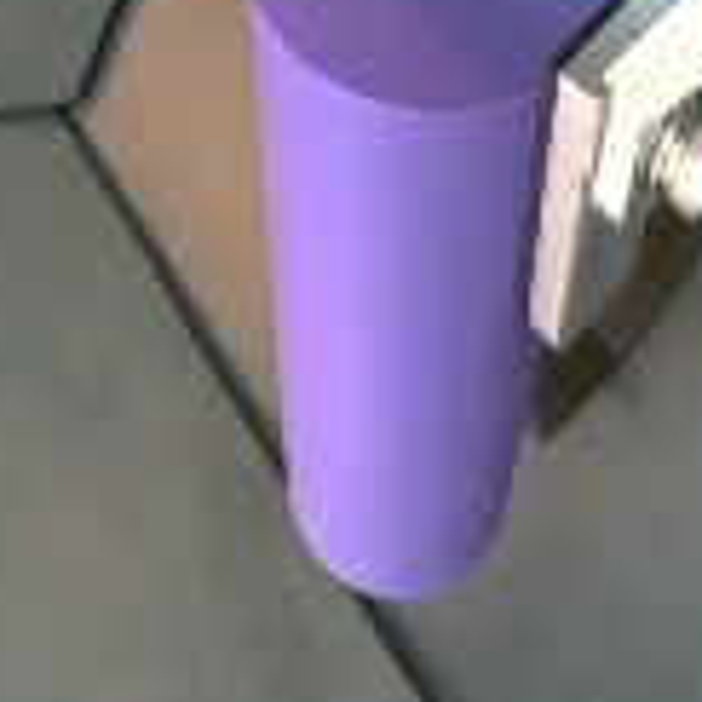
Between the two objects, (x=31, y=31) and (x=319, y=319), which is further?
(x=31, y=31)

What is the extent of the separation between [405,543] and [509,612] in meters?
0.23

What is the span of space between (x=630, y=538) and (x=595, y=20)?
273mm

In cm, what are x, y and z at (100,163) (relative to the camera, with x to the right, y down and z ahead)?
(-14.0, -7.9, 51.3)

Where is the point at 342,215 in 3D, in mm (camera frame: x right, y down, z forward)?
(-1, -14, 123)

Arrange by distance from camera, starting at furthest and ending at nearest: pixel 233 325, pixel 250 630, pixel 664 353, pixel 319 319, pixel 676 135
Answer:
1. pixel 233 325
2. pixel 250 630
3. pixel 664 353
4. pixel 319 319
5. pixel 676 135

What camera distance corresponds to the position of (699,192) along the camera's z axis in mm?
103

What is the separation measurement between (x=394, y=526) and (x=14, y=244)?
1.230 ft

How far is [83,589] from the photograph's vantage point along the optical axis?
42.4 centimetres

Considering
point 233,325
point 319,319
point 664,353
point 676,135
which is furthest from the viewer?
point 233,325

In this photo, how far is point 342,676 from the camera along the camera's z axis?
1.338 feet

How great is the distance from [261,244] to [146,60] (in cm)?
10.5

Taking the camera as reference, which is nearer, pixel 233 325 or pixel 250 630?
pixel 250 630

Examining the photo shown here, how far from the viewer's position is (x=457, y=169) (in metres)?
0.11

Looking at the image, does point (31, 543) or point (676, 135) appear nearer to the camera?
point (676, 135)

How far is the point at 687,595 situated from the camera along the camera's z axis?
1.121 ft

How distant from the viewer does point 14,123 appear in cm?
51.4

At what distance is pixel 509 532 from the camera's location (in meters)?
0.38

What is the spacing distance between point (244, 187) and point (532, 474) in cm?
17.9

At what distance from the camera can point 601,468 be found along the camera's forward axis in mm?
357

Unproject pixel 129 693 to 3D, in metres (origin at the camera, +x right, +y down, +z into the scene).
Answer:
(-0.098, 0.115, 0.408)

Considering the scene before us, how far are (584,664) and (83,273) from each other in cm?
29.2

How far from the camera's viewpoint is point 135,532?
1.418 feet
